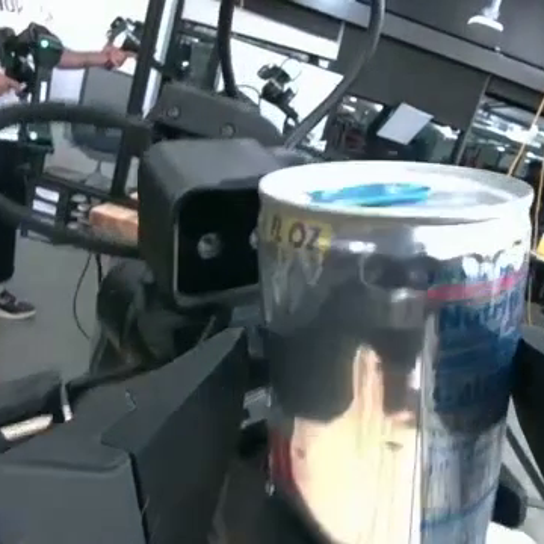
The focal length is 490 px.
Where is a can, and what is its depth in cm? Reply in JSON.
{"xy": [395, 239], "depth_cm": 7.3}
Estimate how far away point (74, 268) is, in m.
2.84
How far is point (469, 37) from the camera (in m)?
3.60
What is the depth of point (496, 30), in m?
3.60
